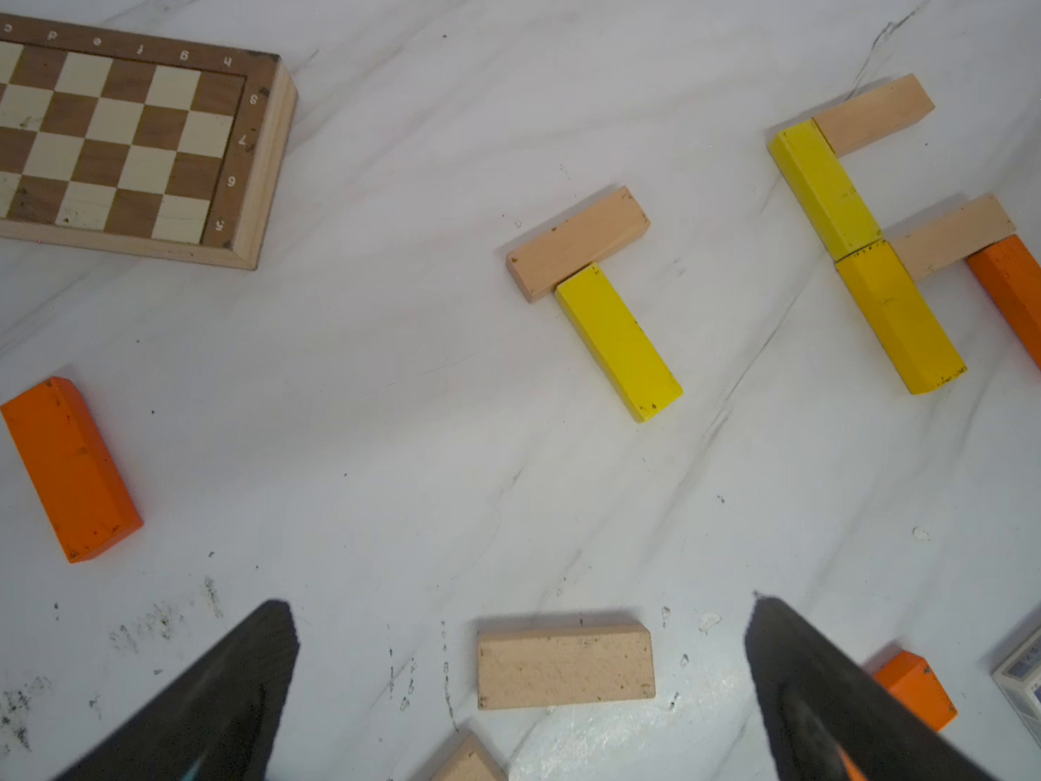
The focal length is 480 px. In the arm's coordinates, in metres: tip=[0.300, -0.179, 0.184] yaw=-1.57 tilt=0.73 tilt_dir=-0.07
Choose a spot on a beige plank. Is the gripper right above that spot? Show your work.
Beige plank: pixel (542, 668)
Spot straight below the gripper: (503, 544)
Error right in the picture: about 0.020 m
Error up in the picture: about -0.053 m
Picture right, in the arm's axes = (cos(yaw), sin(yaw)) = (cos(-1.57), sin(-1.57)) = (0.001, -1.000)
Picture up, in the arm's axes = (-sin(yaw), cos(yaw)) = (1.000, 0.001)
Move = error right * picture right + error up * picture up = 0.020 * (0.001, -1.000) + (-0.053) * (1.000, 0.001) = (-0.053, -0.020) m
New position = tip + move = (0.300, -0.179) + (-0.053, -0.020) = (0.247, -0.199) m
Length of the move = sqrt((-0.053)^2 + (-0.020)^2) = 0.057 m
Lined up (within 0.02 m)? 0.057 >= 0.02, so no
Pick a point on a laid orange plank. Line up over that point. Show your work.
Laid orange plank: pixel (85, 498)
Spot straight below the gripper: (503, 544)
Error right in the picture: about -0.212 m
Error up in the picture: about 0.023 m
Picture right, in the arm's axes = (cos(yaw), sin(yaw)) = (cos(-1.57), sin(-1.57)) = (0.001, -1.000)
Picture up, in the arm's axes = (-sin(yaw), cos(yaw)) = (1.000, 0.001)
Move = error right * picture right + error up * picture up = -0.212 * (0.001, -1.000) + 0.023 * (1.000, 0.001) = (0.023, 0.212) m
New position = tip + move = (0.300, -0.179) + (0.023, 0.212) = (0.323, 0.033) m
Length of the move = sqrt(0.023^2 + 0.212^2) = 0.213 m
Lined up to begin with (within 0.02 m)? 0.213 >= 0.02, so no
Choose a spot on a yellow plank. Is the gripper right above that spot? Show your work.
Yellow plank: pixel (594, 306)
Spot straight below the gripper: (503, 544)
Error right in the picture: about 0.052 m
Error up in the picture: about 0.125 m
Picture right, in the arm's axes = (cos(yaw), sin(yaw)) = (cos(-1.57), sin(-1.57)) = (0.001, -1.000)
Picture up, in the arm's axes = (-sin(yaw), cos(yaw)) = (1.000, 0.001)
Move = error right * picture right + error up * picture up = 0.052 * (0.001, -1.000) + 0.125 * (1.000, 0.001) = (0.125, -0.052) m
New position = tip + move = (0.300, -0.179) + (0.125, -0.052) = (0.425, -0.231) m
Length of the move = sqrt(0.125^2 + (-0.052)^2) = 0.135 m
Lined up (within 0.02 m)? 0.135 >= 0.02, so no
